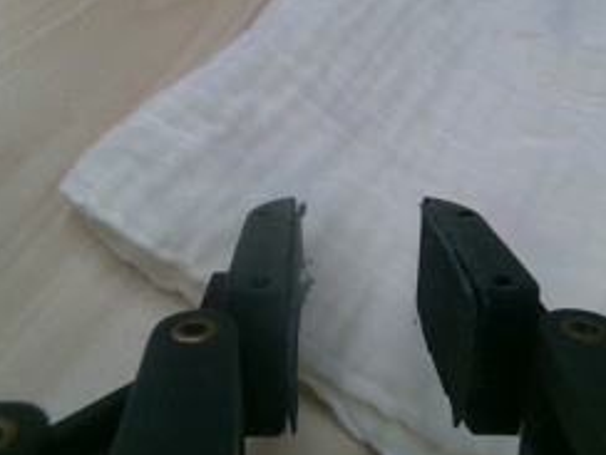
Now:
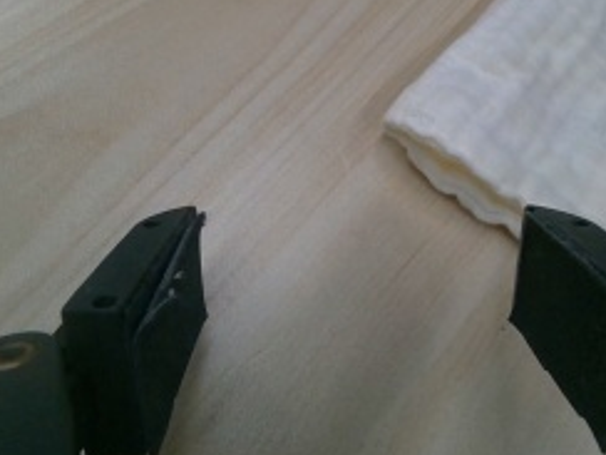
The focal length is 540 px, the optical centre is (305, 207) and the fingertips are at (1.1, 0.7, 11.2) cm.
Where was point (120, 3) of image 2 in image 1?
[28, 34]
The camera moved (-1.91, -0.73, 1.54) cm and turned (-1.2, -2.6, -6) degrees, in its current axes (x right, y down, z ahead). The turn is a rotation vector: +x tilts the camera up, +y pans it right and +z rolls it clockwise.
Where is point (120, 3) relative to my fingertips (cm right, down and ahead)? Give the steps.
In image 1: (28, 34)
Lens distortion: small
Corrected for the turn = (28, 34) rotated by (1.2, 2.6, 6) degrees = (76, -1)
Disparity in x = 76 - 120 = -44 px
Pixels from centre = 76 - 305 = -229 px
Depth = (focal length · move right - pixels from centre · move ahead) / disparity = (540 · (-1.91) - (-229) · 1.54) / (-44) = (-1031.4 - (-352.66)) / (-44) = -678.74 / (-44) = 15.4 cm
Right of the camera = (x - centre x) · depth / focal length = (120 - 305) · 15.4 / 540 = -5.3 cm
Down from the camera = (y - centre y) · depth / focal length = (3 - 207) · 15.4 / 540 = -5.8 cm
Offset = (right, down, depth) - fingertips = (-5.3, -5.8, 15.4) - (1.1, 0.7, 11.2) = (-6.4, -6.5, 4.2) cm
Would closing now pinch that exact spot? no
